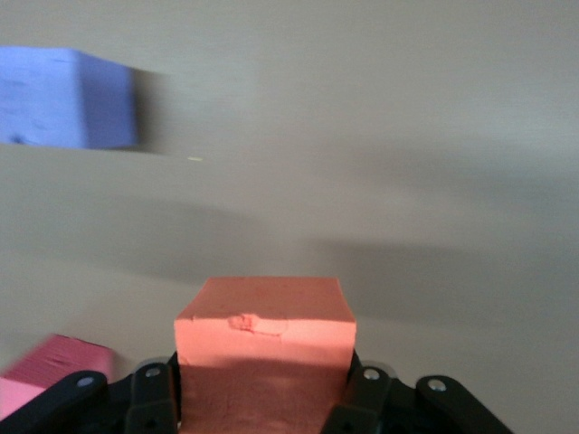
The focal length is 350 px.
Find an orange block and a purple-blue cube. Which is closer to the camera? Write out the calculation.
Orange block: pixel (264, 339), depth ≈ 11.5 cm
Purple-blue cube: pixel (69, 97), depth ≈ 21.4 cm
Comparison: 11.5 < 21.4
Closer to the camera: orange block
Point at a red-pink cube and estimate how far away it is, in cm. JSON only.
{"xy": [50, 371], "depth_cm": 29.8}
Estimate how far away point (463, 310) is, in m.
0.283
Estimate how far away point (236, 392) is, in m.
0.119
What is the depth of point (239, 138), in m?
0.268
